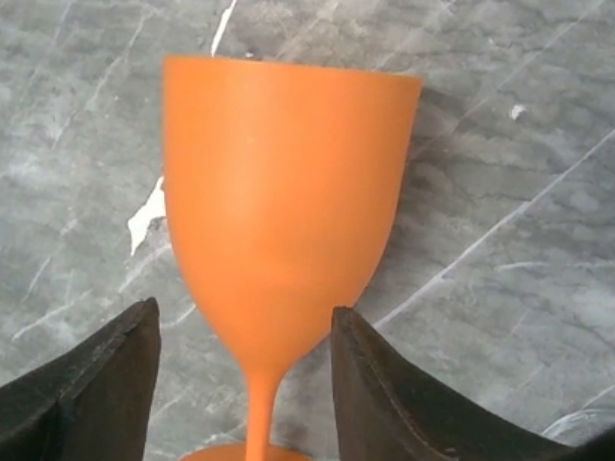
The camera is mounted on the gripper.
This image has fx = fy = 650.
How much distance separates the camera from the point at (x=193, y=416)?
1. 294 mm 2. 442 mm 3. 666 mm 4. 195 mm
1

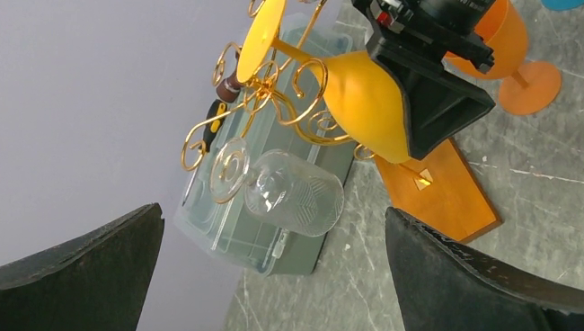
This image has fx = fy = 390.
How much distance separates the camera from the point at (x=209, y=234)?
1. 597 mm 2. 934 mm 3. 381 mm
1

